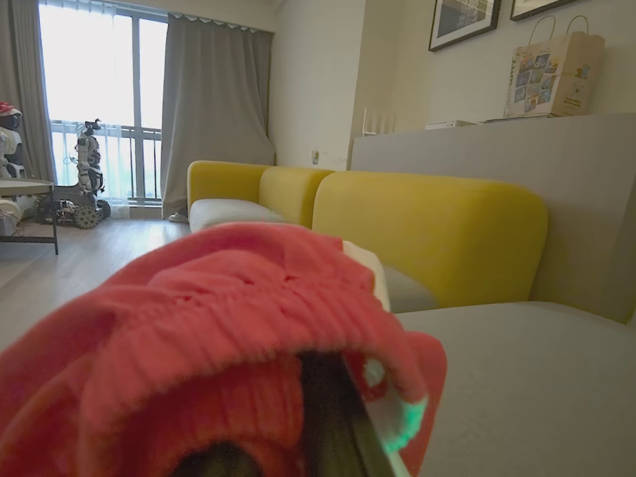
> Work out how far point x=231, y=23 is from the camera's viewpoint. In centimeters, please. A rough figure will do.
~340cm
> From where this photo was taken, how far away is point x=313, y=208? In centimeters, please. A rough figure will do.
~189cm
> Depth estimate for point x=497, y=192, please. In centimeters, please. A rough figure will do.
~98cm
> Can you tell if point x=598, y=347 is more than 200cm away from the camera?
no
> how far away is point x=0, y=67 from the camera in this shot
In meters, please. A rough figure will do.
~2.58m
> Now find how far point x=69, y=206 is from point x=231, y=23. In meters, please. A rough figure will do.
~2.46m
